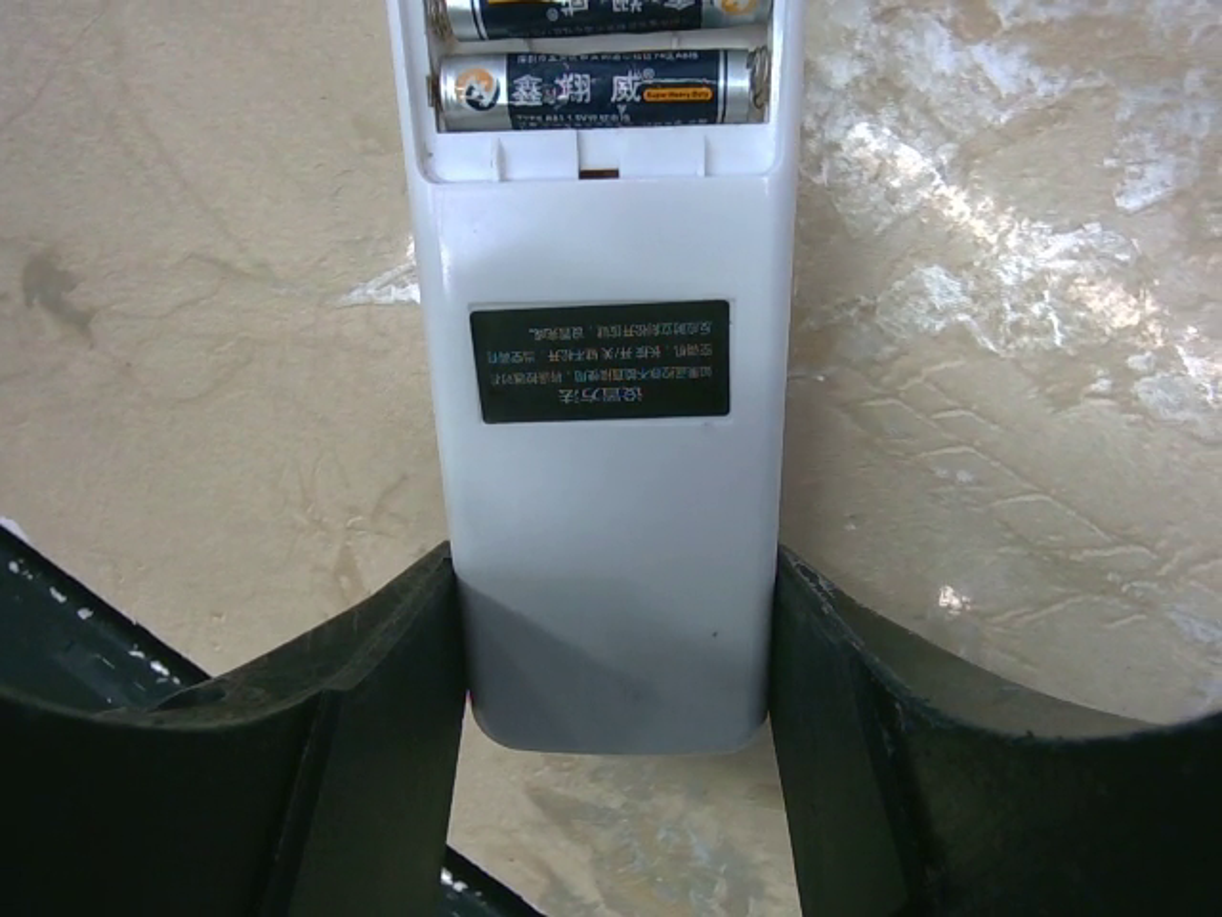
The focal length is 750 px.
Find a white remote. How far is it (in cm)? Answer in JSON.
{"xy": [604, 167], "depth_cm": 10.0}
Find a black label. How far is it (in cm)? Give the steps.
Position in the image: (655, 358)
Edges: (477, 366), (729, 357)
Apparent size = √((729 − 477)² + (366 − 357)²) = 252 px
Real size ≈ 3.6 cm
Depth = focal length × real size ÷ apparent size = 750 × 3.6 ÷ 252 = 10.7 cm
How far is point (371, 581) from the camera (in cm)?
17.8
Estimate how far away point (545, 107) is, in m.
0.100
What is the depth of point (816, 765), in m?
0.102
